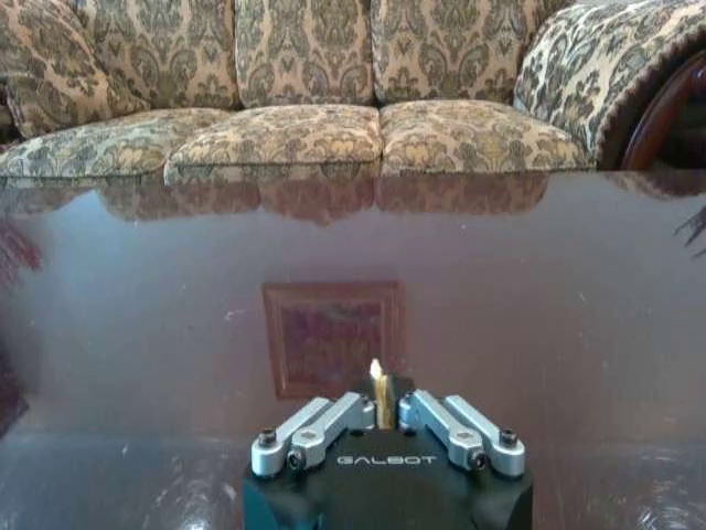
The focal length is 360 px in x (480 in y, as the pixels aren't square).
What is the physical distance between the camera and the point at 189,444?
8.66 inches

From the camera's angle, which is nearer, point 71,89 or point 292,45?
point 71,89

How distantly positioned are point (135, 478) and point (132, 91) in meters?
1.558

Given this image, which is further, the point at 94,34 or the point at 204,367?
the point at 94,34

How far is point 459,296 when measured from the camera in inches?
12.92

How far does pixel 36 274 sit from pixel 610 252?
620mm

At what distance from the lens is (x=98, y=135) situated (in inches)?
40.22

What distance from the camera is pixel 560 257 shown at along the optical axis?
1.221ft

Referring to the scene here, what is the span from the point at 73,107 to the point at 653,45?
161.2cm

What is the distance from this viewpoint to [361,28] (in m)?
1.359

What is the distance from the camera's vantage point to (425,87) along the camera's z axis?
53.49 inches

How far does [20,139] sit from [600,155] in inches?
63.58

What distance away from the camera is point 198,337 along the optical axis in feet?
0.979

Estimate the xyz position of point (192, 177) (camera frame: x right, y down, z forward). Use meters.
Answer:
(-0.411, -0.176, 0.906)

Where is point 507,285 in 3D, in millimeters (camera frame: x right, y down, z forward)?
(144, 11, 337)

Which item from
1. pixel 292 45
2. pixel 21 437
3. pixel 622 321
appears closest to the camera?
pixel 21 437

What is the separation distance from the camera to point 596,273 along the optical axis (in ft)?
1.136
